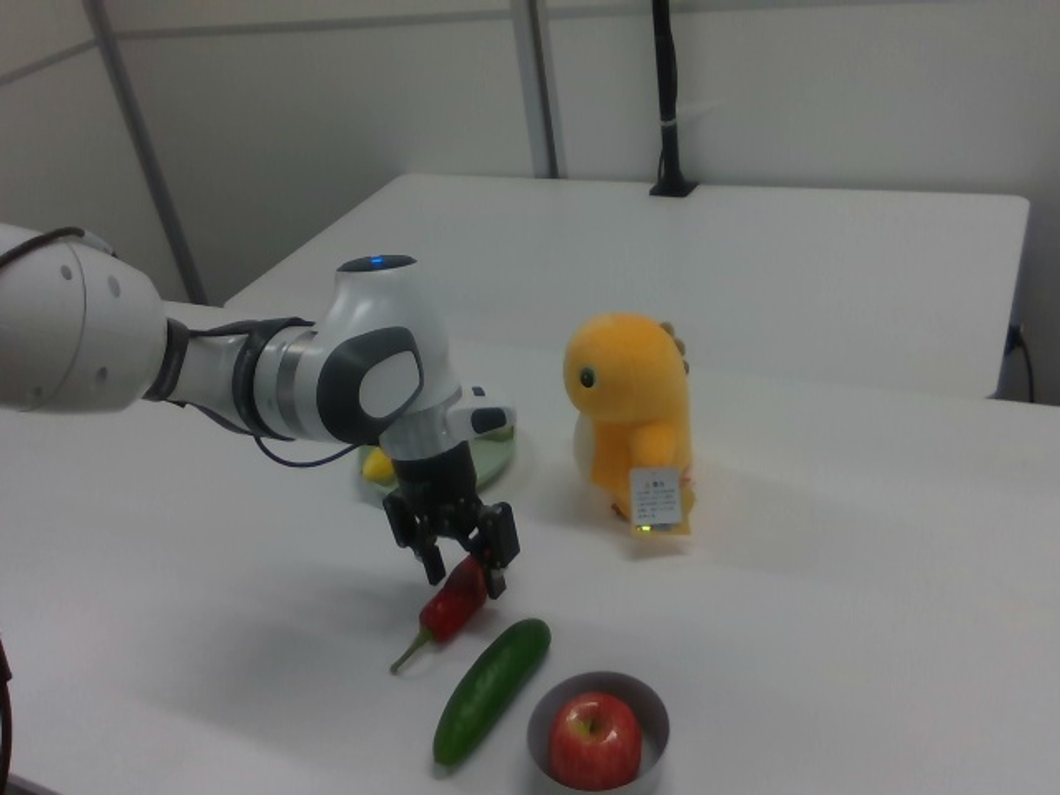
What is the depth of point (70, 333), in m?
0.585
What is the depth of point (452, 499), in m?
0.933
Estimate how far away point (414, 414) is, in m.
0.885
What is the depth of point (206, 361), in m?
0.821
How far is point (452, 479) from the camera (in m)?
0.928
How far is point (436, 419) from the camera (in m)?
0.893
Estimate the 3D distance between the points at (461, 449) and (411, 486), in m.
0.057
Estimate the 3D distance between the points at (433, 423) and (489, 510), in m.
0.107
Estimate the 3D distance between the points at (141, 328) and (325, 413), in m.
0.190
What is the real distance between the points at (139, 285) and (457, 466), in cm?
37.0
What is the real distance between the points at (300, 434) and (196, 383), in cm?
9.3
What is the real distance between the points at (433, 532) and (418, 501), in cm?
6.5
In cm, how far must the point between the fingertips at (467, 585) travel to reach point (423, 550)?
5.8
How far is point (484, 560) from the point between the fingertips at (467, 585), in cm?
6.6
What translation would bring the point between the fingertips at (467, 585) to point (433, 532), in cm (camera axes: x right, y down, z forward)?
-3.2, -5.8, -3.0
